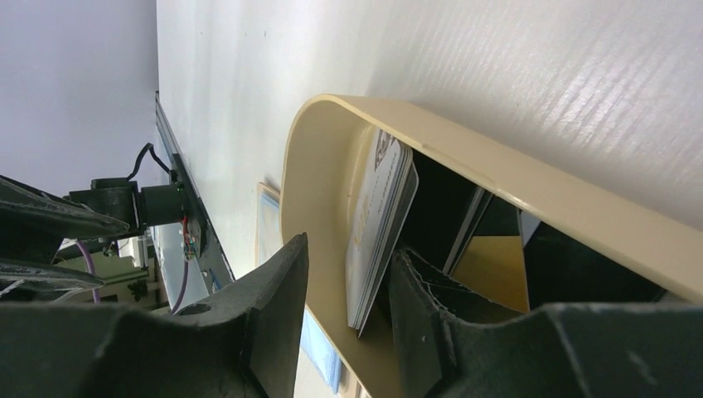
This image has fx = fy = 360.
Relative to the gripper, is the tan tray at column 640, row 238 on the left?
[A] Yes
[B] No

B

